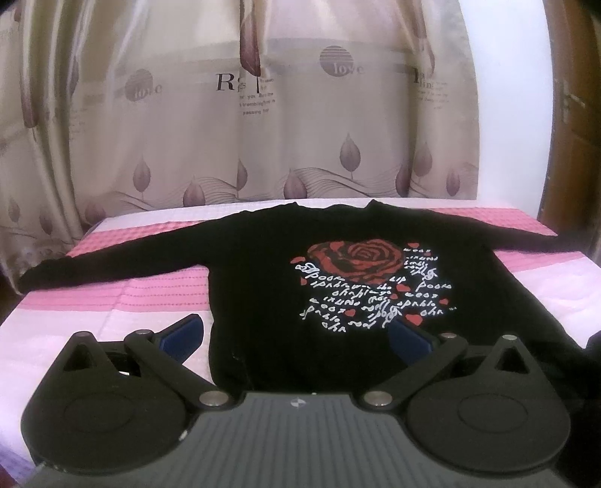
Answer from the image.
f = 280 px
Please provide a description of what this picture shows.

A black long-sleeved top with a red rose and white lettering lies spread on a bed in front of a patterned curtain, with a gripper visible in the foreground.

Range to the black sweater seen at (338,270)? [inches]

Relative to the camera, the black sweater seen at (338,270) sits at a depth of 14.6 inches.

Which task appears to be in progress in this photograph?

Spreading out or folding a garment.

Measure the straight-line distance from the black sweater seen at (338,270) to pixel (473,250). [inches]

A straight line from the black sweater seen at (338,270) to pixel (473,250) would be 9.1 inches long.

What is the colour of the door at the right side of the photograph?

The door is brown.

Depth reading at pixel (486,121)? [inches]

Seen from the camera, pixel (486,121) lies at a depth of 25.2 inches.

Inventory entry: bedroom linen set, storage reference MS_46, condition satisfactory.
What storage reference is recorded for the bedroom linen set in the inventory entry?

The recorded storage reference is MS_46.

